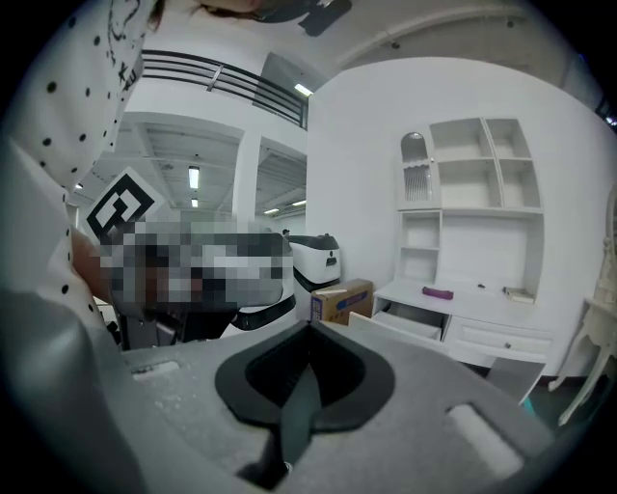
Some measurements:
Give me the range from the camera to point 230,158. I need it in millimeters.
2286 millimeters

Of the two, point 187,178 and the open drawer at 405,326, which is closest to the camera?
The open drawer at 405,326

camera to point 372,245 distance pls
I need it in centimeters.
131.5 centimeters

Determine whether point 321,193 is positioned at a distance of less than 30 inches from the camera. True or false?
False

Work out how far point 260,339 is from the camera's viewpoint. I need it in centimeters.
7.5 centimeters

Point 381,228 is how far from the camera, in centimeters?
124.3 centimeters

